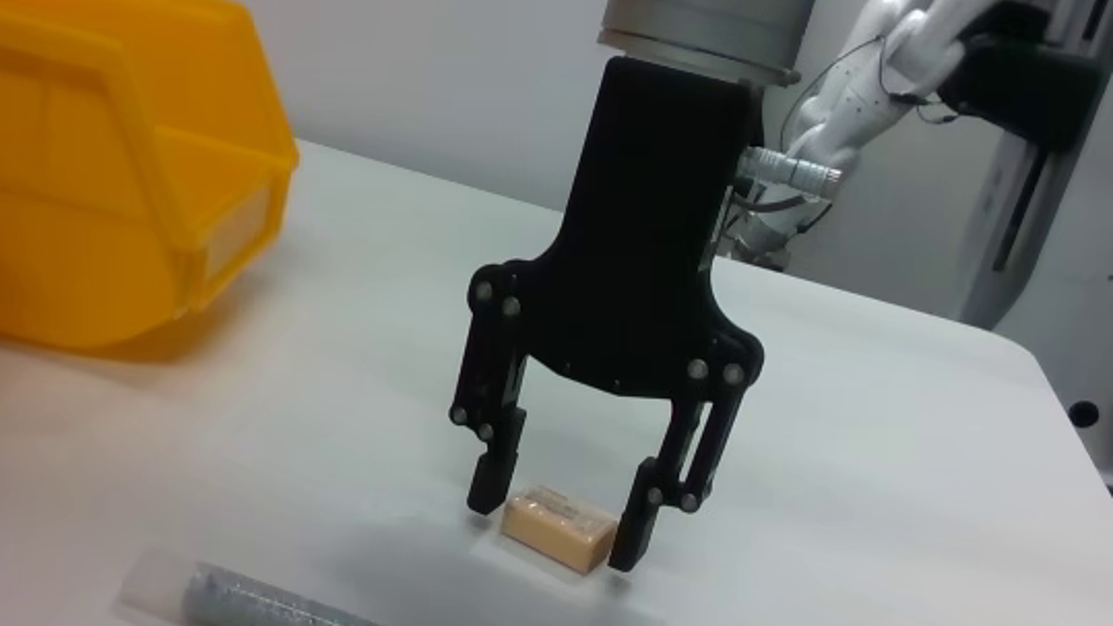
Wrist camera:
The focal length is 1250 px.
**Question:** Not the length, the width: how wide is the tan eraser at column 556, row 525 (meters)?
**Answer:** Roughly 0.021 m.

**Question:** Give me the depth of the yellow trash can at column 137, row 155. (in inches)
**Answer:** Roughly 16.7 in.

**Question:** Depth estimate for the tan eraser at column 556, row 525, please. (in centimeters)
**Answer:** 39.9 cm, roughly.

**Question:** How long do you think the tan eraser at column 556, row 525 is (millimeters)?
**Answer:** Looks like 36 mm.

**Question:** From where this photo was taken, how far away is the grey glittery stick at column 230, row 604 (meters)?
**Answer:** Its depth is about 0.328 m.

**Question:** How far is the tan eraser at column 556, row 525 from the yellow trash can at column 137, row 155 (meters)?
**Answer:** Looks like 0.186 m.

